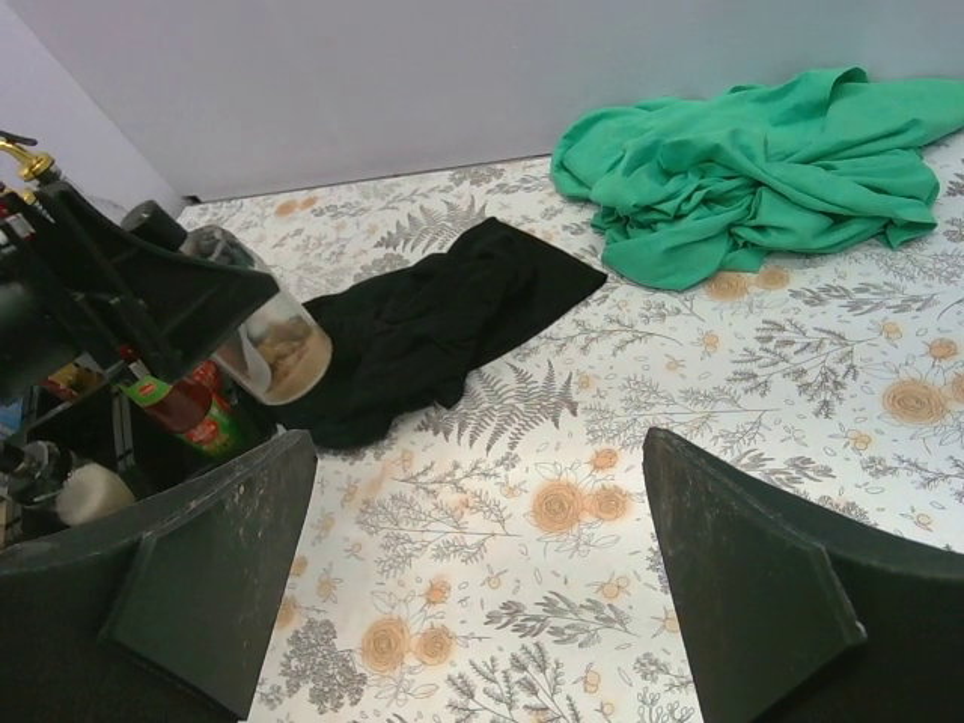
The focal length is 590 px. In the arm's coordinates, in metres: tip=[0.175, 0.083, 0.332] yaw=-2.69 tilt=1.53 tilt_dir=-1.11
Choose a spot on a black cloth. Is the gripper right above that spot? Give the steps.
Black cloth: at (410, 330)
Spot straight below the gripper: (636, 678)
Offset right in the image ~ -0.154 m
Offset up in the image ~ 0.292 m
Image right, in the arm's axes = (cos(yaw), sin(yaw)) = (cos(-2.69), sin(-2.69)) = (-0.900, -0.436)
Image up, in the arm's axes = (-sin(yaw), cos(yaw)) = (0.436, -0.900)
Move = offset right * image right + offset up * image up = -0.154 * (-0.900, -0.436) + 0.292 * (0.436, -0.900) = (0.266, -0.196) m
Target = tip + move = (0.175, 0.083) + (0.266, -0.196) = (0.441, -0.113) m
Distance to move = sqrt(0.266**2 + (-0.196)**2) = 0.330 m
Lined up (within 0.02 m)? 0.330 >= 0.02, so no
